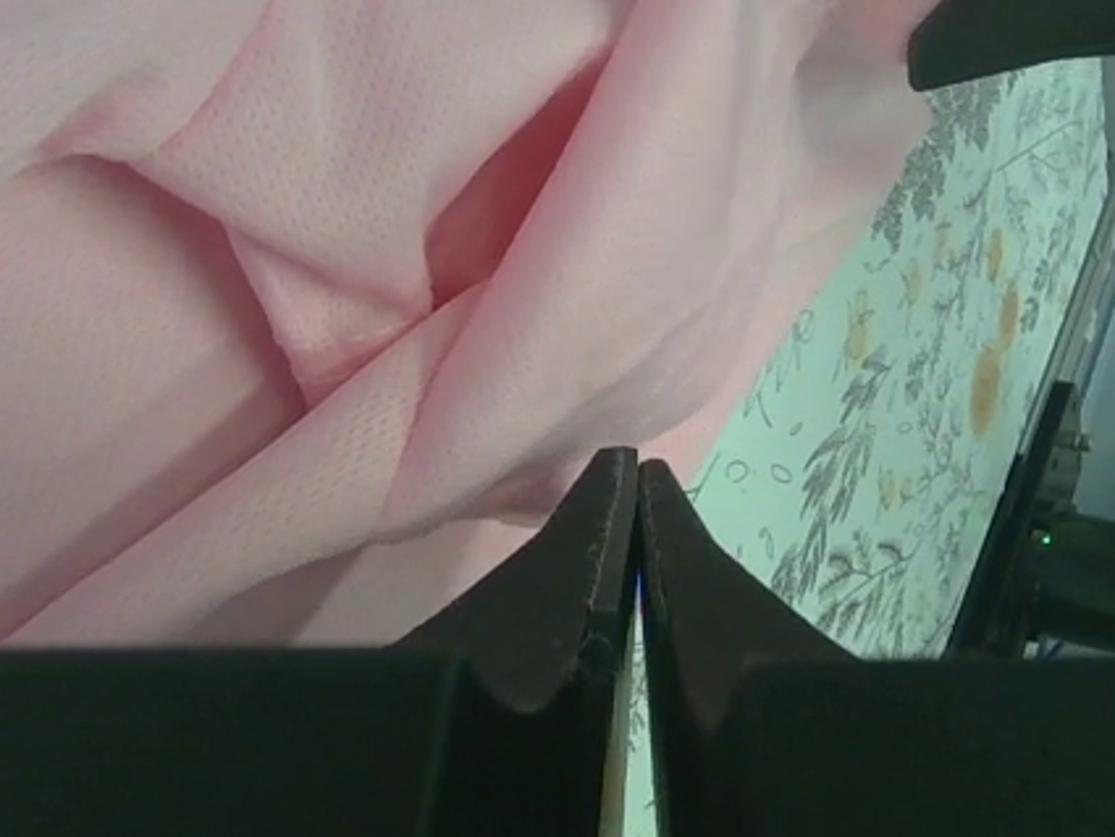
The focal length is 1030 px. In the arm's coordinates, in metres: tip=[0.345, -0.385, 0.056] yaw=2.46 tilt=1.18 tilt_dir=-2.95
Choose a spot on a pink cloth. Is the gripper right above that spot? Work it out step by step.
Pink cloth: pixel (360, 119)
Spot straight below the gripper: (450, 451)
Offset right in the image ~ -0.038 m
Offset up in the image ~ 0.047 m
Image right, in the arm's axes = (cos(yaw), sin(yaw)) = (cos(2.46), sin(2.46)) = (-0.777, 0.630)
Image up, in the arm's axes = (-sin(yaw), cos(yaw)) = (-0.630, -0.777)
Move = offset right * image right + offset up * image up = -0.038 * (-0.777, 0.630) + 0.047 * (-0.630, -0.777) = (0.000, -0.060) m
Target = tip + move = (0.345, -0.385) + (0.000, -0.060) = (0.345, -0.445) m
Distance to move = sqrt(0.000**2 + (-0.060)**2) = 0.060 m
Lined up (within 0.02 m)? 0.060 >= 0.02, so no
